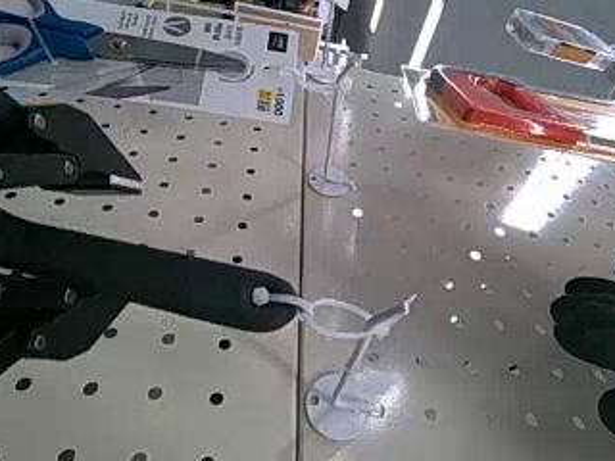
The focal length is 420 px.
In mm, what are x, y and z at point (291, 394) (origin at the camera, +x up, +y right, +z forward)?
(-83, -8, 209)

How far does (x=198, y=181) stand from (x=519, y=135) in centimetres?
21.6

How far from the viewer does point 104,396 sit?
0.628ft

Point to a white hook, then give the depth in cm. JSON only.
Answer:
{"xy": [354, 363], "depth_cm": 16.3}

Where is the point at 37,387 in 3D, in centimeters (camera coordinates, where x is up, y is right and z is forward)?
(-7.2, -12.3, 18.8)

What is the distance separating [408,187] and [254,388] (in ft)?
0.683

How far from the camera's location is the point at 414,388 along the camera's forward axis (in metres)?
0.223

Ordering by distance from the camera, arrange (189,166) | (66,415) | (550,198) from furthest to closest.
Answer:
(550,198) > (189,166) > (66,415)

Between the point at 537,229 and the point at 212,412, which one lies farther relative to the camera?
the point at 537,229

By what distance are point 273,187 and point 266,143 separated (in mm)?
54

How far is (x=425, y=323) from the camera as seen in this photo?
0.832 feet

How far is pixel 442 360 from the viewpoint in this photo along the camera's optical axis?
0.239m

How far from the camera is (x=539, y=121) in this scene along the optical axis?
253 millimetres

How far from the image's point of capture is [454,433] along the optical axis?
0.692 ft

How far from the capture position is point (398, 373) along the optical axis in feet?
0.745

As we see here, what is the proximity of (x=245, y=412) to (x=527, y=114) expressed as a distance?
240 mm

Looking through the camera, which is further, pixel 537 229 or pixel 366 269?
pixel 537 229

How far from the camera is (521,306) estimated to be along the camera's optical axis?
27.7cm
